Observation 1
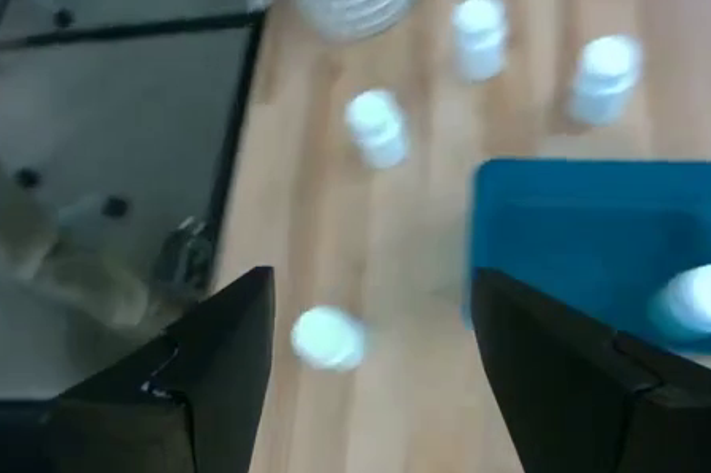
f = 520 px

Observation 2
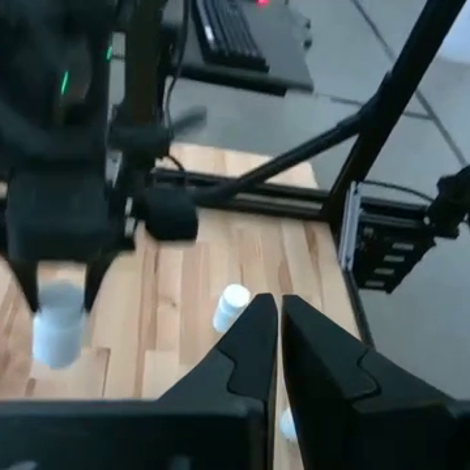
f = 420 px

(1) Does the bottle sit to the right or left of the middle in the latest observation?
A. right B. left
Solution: B.
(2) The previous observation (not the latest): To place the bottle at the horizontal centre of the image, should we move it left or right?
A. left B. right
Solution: A.
